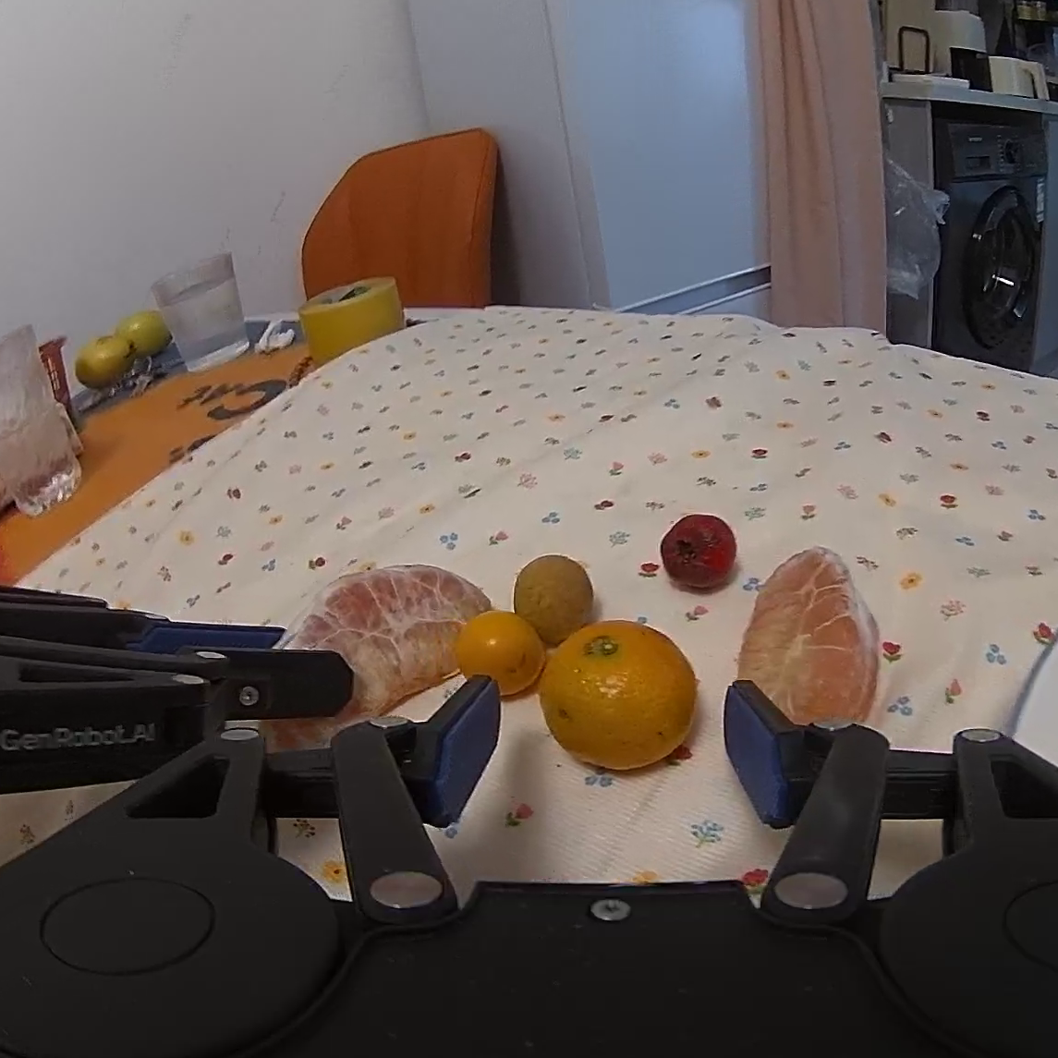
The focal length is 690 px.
**Question:** For grasp planning, which is the physically smaller object: the red fruit at [700, 548] or the orange at [618, 690]?
**Answer:** The red fruit

**Question:** Keeping the peeled segment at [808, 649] where it is, which way must the orange at [618, 690] be moved to reach it, right or left?
**Answer:** Right

**Question:** Considering only horizontal position, should the red fruit at [700, 548] be moved right or left to be centred in the frame?
**Answer:** Left

